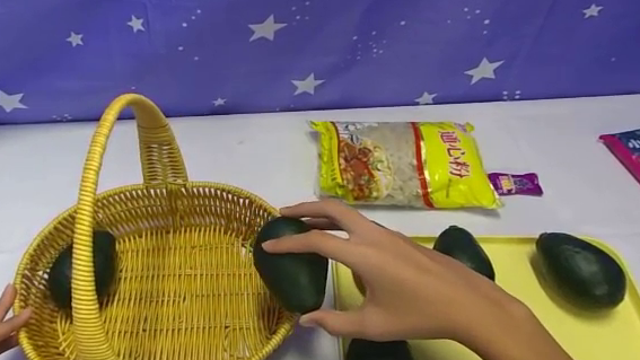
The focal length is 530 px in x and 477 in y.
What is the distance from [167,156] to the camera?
0.515m

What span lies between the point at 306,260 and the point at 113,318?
23.1 centimetres

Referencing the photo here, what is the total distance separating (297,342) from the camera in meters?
0.540

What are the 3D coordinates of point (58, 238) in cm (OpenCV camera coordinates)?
(-26.5, 6.7, 51.5)

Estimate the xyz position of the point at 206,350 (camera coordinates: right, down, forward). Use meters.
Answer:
(-0.110, 0.182, 0.514)

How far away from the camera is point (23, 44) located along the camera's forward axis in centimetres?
56.5

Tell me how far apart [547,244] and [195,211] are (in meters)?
0.369

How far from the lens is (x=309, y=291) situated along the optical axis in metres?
0.438

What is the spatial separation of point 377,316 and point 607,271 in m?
0.271

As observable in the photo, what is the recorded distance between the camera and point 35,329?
17.72 inches

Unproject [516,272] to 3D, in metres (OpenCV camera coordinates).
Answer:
(0.208, 0.109, 0.611)

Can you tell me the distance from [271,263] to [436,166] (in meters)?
0.282

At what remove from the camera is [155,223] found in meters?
0.581

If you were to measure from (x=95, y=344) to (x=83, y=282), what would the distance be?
0.145 feet

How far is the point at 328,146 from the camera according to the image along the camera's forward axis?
2.178ft

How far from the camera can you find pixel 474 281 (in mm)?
398

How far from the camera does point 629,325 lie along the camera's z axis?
0.570 meters
